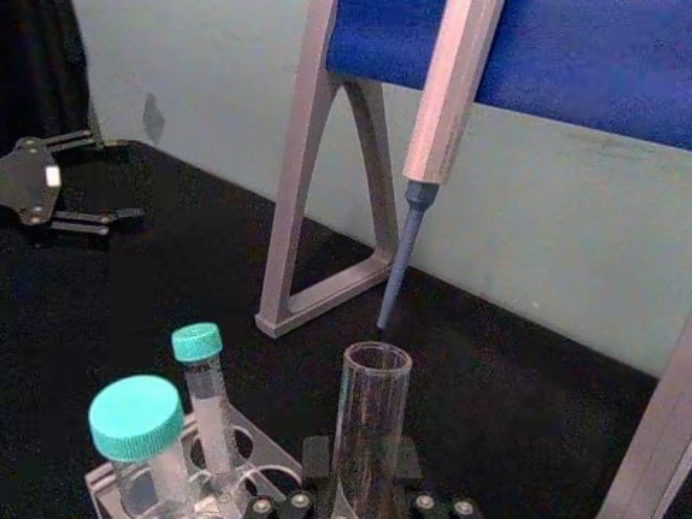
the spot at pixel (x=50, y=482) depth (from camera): 12.9 inches.
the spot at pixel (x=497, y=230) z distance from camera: 19.1 inches.
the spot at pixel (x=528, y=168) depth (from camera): 17.4 inches.
